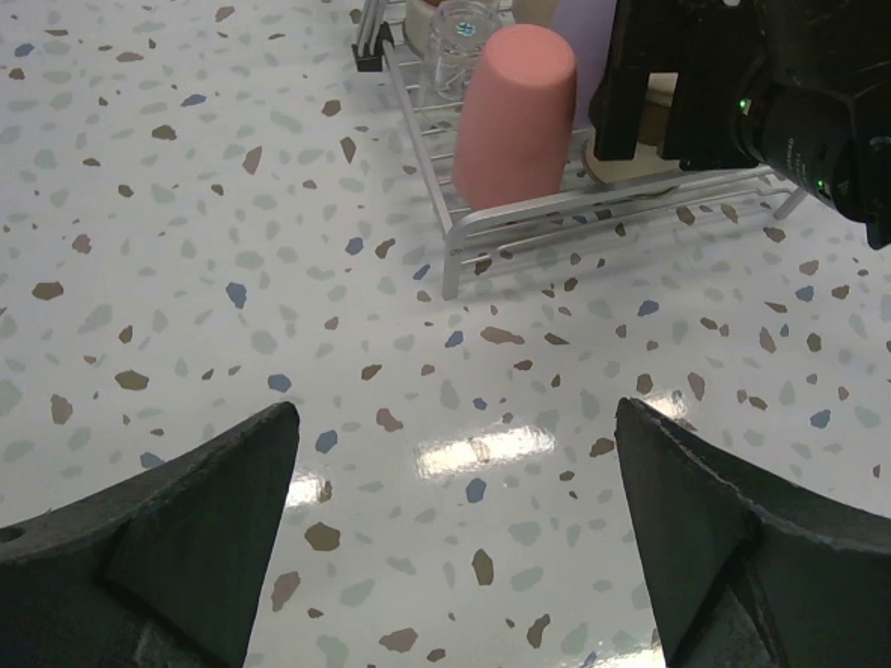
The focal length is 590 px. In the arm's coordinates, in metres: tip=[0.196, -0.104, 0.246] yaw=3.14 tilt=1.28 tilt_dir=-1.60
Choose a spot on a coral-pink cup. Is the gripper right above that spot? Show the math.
Coral-pink cup: at (520, 100)
Going straight down, the gripper lands at: (436, 515)
Offset right in the picture ~ 0.036 m
Offset up in the picture ~ 0.202 m
Picture right, in the arm's axes = (cos(yaw), sin(yaw)) = (cos(3.14), sin(3.14)) = (-1.000, 0.002)
Picture up, in the arm's axes = (-sin(yaw), cos(yaw)) = (-0.002, -1.000)
Move = offset right * picture right + offset up * picture up = 0.036 * (-1.000, 0.002) + 0.202 * (-0.002, -1.000) = (-0.036, -0.202) m
Target = tip + move = (0.196, -0.104) + (-0.036, -0.202) = (0.160, -0.306) m
Length of the move = sqrt((-0.036)**2 + (-0.202)**2) = 0.205 m
Lined up (within 0.02 m)? 0.205 >= 0.02, so no
